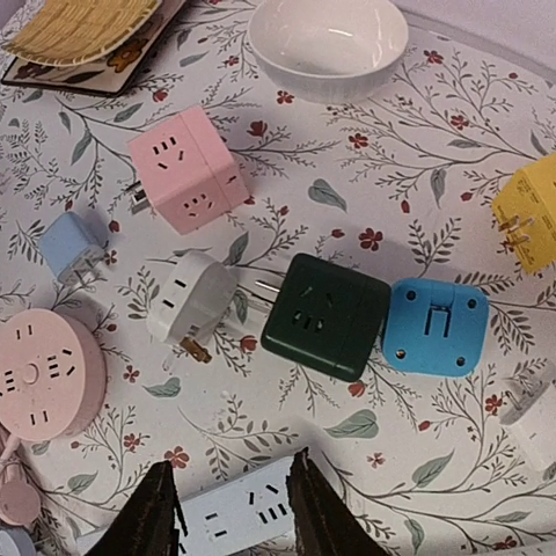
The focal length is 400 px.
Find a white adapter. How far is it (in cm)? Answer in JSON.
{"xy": [191, 298], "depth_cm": 21.4}
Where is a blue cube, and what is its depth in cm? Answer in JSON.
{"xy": [437, 327], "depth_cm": 21.2}
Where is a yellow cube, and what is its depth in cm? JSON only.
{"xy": [549, 209], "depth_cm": 17.7}
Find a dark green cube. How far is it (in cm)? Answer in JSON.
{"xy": [333, 314], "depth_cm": 19.7}
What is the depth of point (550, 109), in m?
0.25
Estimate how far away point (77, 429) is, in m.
0.26
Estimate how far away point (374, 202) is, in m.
0.27
